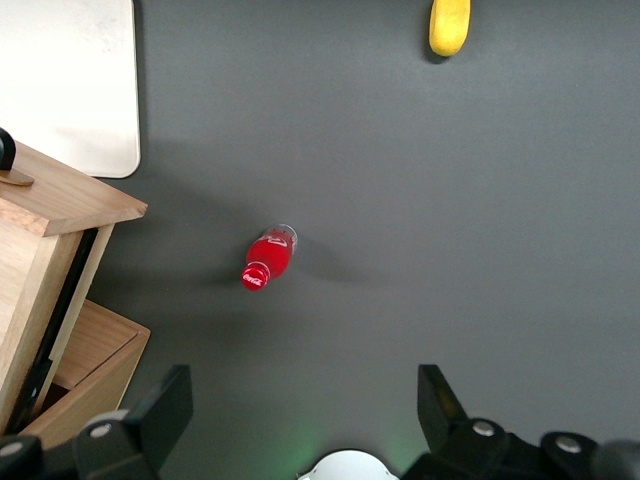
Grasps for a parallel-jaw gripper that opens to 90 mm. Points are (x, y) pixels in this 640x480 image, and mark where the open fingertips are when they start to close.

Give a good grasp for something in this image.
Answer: [[241, 259], [277, 281]]

